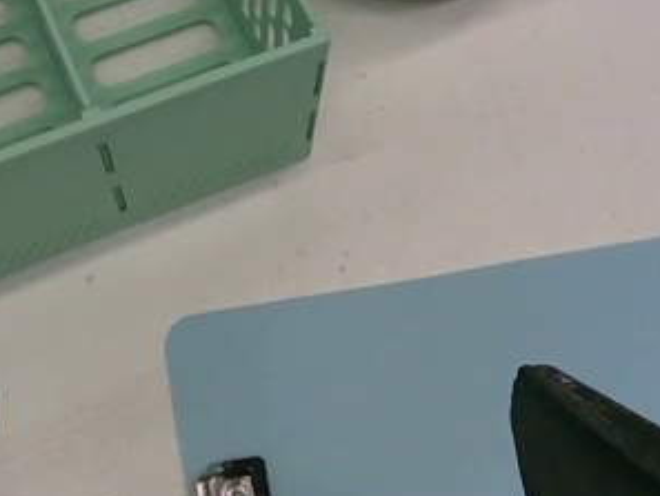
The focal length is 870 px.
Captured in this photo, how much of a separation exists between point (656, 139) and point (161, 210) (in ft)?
0.71

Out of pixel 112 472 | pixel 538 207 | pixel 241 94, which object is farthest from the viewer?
pixel 538 207

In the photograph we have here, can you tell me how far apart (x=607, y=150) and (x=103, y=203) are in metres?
0.22

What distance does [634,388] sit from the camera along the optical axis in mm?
350

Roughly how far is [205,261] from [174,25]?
0.11m

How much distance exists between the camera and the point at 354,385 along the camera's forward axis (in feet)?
1.11

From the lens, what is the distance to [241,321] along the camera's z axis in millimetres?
343

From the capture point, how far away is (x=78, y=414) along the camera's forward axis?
32.4cm

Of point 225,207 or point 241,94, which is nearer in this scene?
point 241,94

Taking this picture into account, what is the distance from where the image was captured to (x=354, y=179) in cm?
36.9

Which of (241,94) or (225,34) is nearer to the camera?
(241,94)

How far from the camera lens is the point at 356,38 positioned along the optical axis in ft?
1.29

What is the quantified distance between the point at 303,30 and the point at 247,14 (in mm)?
68

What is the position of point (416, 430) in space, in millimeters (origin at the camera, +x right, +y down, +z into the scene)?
(33, 71, 335)

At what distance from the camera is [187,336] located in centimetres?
33.8

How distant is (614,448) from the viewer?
0.347ft

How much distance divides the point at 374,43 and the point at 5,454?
0.763 feet

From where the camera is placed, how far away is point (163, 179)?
0.33 m

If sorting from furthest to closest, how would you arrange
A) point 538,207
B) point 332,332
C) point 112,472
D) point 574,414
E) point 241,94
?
point 538,207 > point 332,332 > point 112,472 > point 241,94 > point 574,414

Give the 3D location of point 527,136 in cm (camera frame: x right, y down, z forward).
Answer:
(8.5, -4.8, 38.4)

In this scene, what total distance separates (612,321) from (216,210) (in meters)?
0.17

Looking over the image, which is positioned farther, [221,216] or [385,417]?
[221,216]

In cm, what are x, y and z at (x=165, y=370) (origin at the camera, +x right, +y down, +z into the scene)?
(-6.4, 4.8, 33.3)
